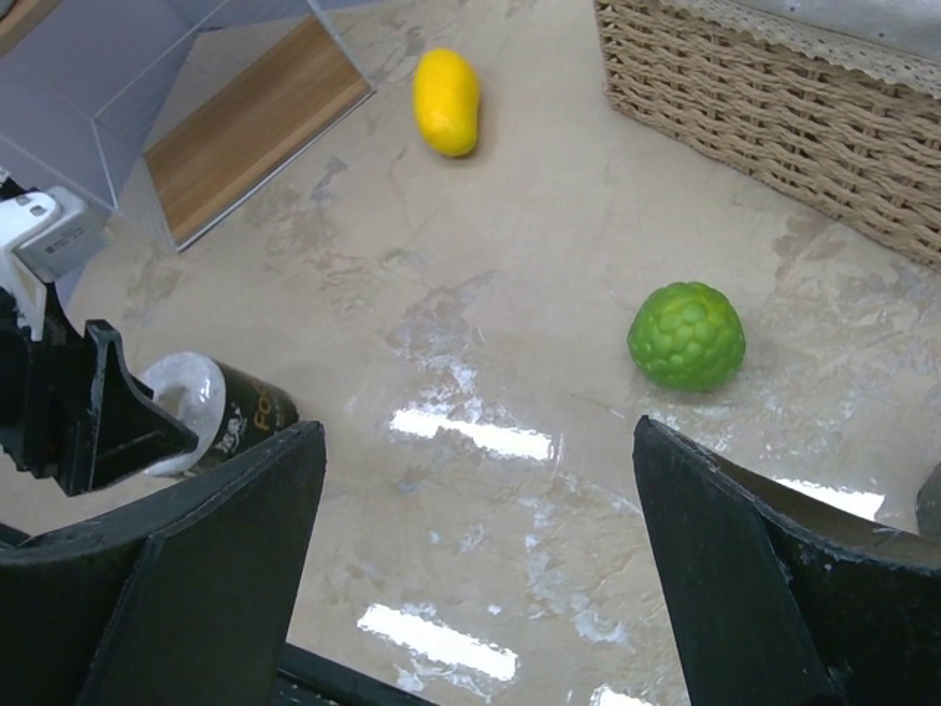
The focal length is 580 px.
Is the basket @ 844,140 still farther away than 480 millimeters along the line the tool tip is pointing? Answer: nope
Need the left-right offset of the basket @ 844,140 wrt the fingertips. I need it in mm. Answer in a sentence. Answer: The off-center distance of the basket @ 844,140 from the gripper centerline is 226 millimeters to the right.
